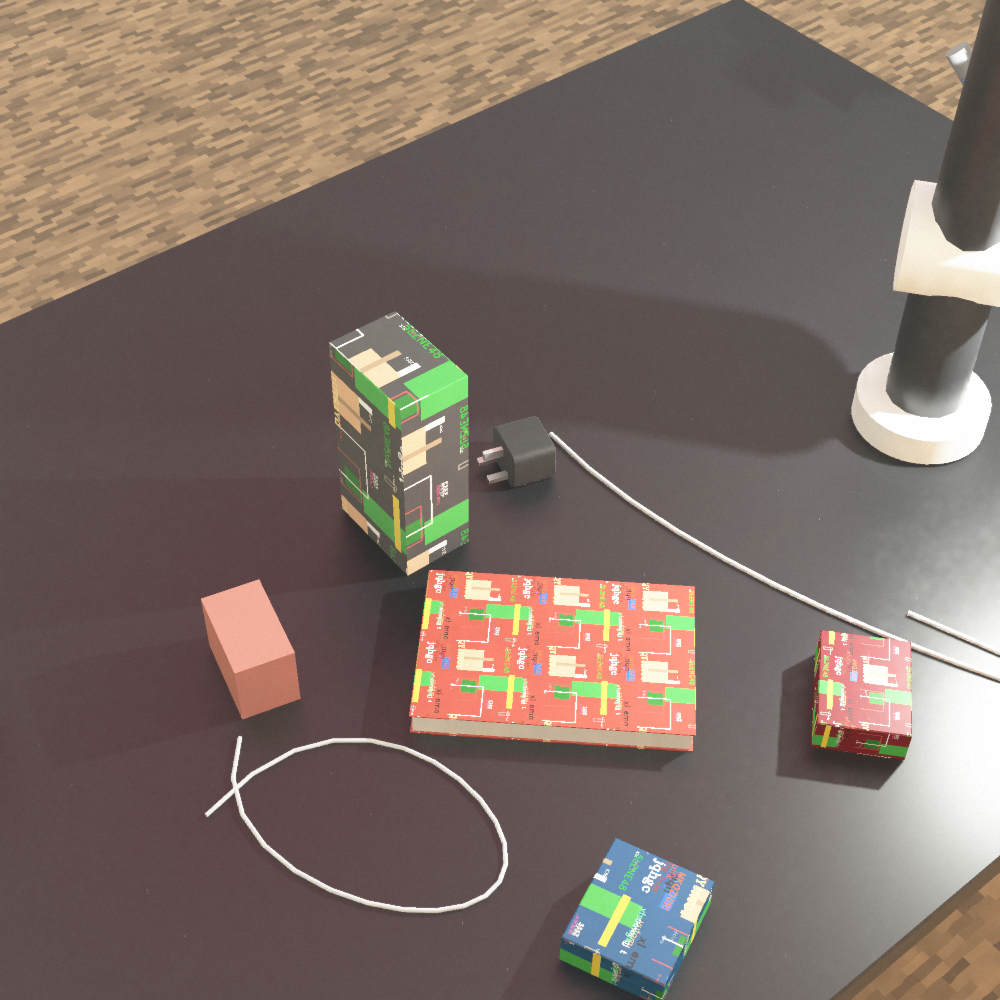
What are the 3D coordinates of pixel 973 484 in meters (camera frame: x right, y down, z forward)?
(0.394, -0.013, 1.373)

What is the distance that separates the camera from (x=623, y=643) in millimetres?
1226

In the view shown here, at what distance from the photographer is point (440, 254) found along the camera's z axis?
5.172 feet

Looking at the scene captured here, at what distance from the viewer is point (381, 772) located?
3.837 feet

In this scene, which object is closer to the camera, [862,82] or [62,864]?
[62,864]

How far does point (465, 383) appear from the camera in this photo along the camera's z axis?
119.5 cm

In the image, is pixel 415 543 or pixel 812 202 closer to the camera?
pixel 415 543

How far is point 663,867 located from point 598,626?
21.4 centimetres

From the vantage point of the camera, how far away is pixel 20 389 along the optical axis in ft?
4.722

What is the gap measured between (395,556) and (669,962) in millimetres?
405

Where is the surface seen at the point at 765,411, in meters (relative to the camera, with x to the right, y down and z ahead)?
(0.231, -0.077, 1.431)

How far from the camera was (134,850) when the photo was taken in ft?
3.686

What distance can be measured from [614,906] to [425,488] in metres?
0.349

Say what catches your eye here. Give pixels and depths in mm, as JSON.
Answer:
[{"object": "box", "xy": [401, 440], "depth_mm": 1188}]

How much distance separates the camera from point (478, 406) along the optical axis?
56.35 inches

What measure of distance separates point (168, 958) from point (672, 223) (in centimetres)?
87.6

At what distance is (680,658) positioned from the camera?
1.217m

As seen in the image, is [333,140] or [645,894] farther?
[333,140]
